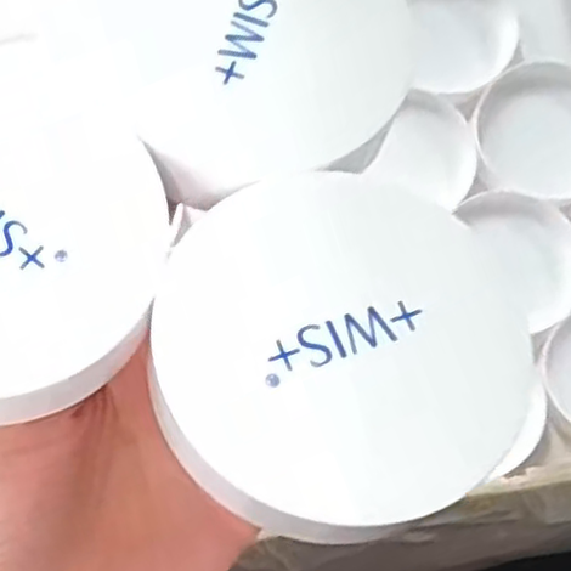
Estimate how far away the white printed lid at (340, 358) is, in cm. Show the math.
Opposite edges: (151, 358), (533, 358)
Actual span ~ 7.8 cm
Span in the image = 533 - 151 = 382 px
Focal length ~ 850 px
Distance from the camera = focal length * actual span / span in the image = 850 * 7.8 / 382 = 17.4 cm
